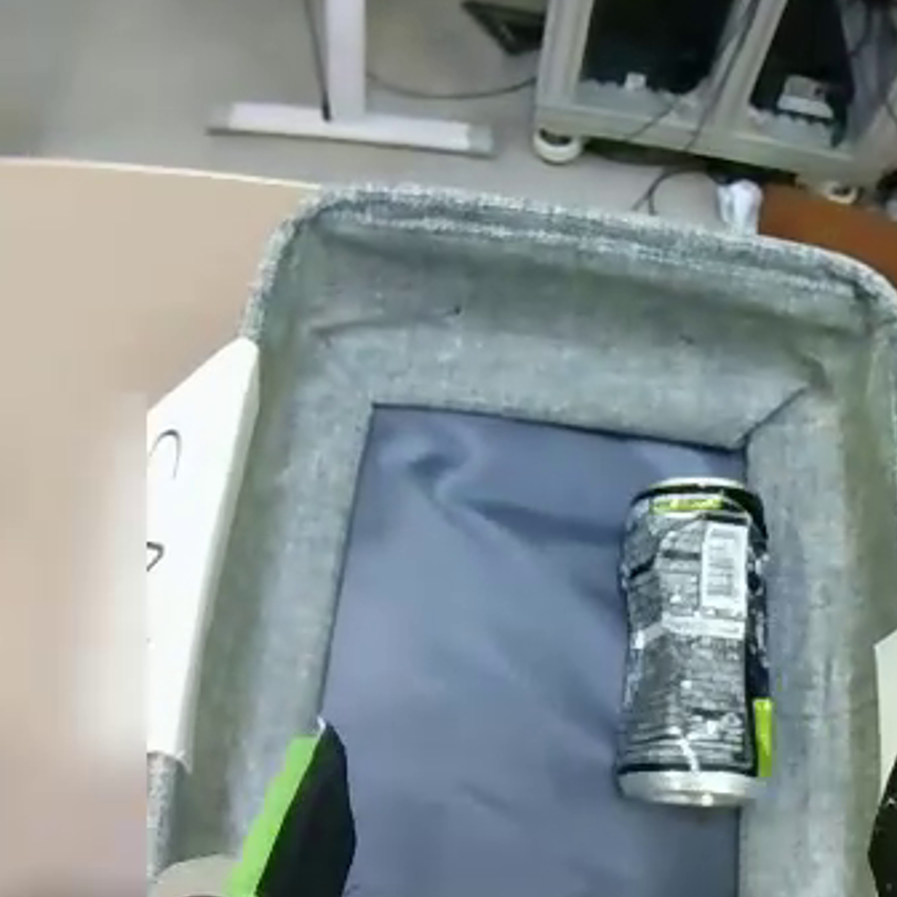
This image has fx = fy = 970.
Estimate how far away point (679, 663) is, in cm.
32.4
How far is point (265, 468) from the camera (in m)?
0.331
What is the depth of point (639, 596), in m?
0.351
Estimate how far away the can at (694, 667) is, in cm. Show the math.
Physical size ≈ 11.4 cm
Opposite edges: (694, 479), (694, 804)
Apparent size = 804 - 479 = 325 px
Distance from the camera = focal length × physical size / apparent size = 970 × 11.4 / 325 = 34.0 cm
